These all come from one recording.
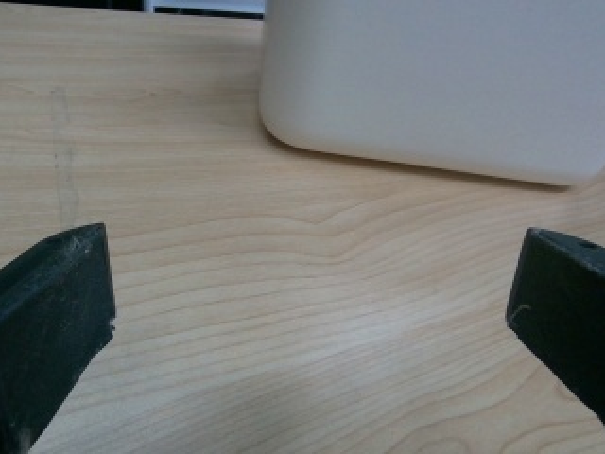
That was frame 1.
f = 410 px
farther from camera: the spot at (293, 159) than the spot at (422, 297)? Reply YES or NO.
YES.

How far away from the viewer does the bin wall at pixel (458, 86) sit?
23.1 cm.

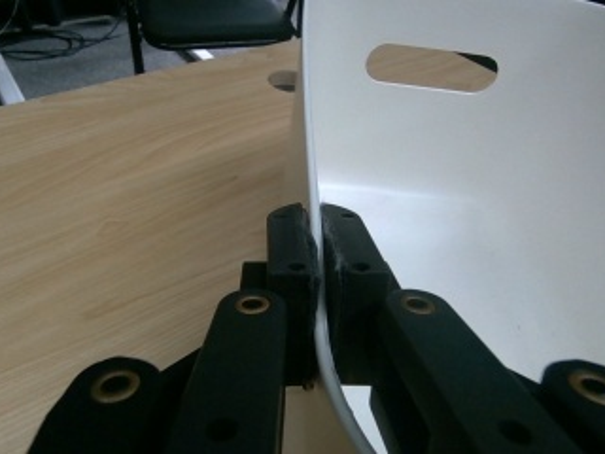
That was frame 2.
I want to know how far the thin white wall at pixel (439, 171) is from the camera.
30.1 cm.

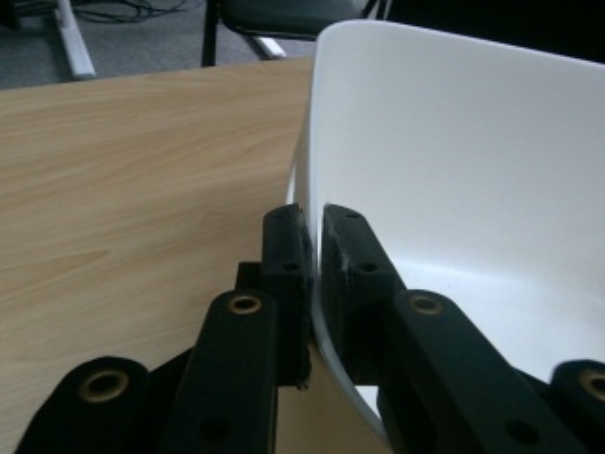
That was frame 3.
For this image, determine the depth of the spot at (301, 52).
172.7 cm.

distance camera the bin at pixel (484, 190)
24.4 cm.

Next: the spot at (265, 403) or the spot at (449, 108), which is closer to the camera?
The spot at (265, 403).

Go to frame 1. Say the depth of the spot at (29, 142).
22.0 cm.

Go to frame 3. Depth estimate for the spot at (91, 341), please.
21.0 cm.

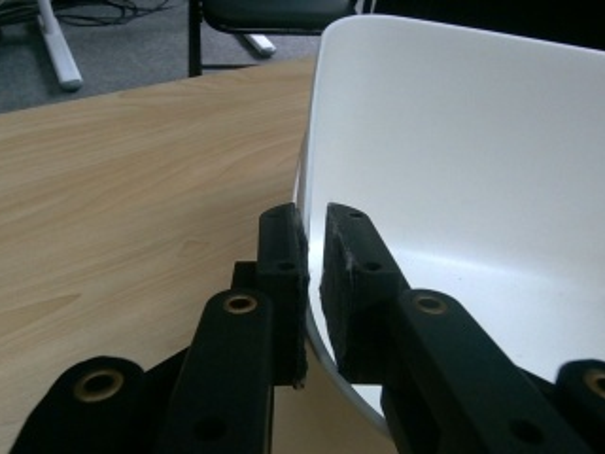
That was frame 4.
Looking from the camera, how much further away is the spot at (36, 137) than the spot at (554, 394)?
24.9 cm.

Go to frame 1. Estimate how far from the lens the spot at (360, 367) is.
15.9 cm.

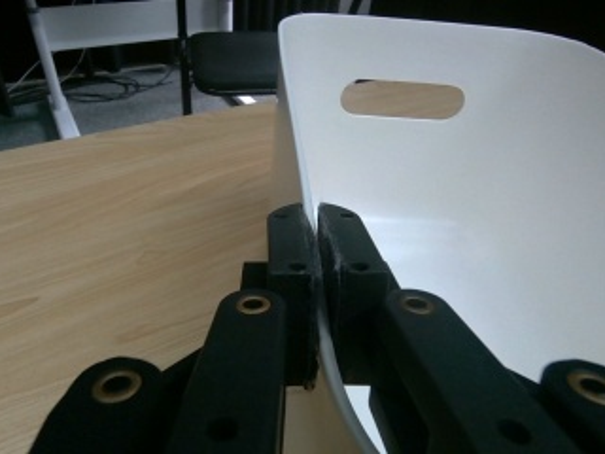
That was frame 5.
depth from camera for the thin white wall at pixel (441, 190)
31.7 cm.

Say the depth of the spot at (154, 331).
23.6 cm.

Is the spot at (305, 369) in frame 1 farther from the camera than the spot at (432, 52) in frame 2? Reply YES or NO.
NO.

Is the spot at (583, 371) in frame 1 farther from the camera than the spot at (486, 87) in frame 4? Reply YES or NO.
NO.

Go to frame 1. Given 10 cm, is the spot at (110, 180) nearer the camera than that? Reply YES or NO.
NO.

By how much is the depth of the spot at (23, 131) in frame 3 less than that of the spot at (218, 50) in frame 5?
78.3 cm.

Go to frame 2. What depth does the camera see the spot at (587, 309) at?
24.4 cm.

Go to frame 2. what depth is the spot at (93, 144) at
32.7 cm.

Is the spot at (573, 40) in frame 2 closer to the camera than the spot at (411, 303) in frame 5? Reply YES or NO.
NO.

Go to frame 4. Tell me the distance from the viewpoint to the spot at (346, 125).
20.7 cm.

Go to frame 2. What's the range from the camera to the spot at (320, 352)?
7.7 cm.

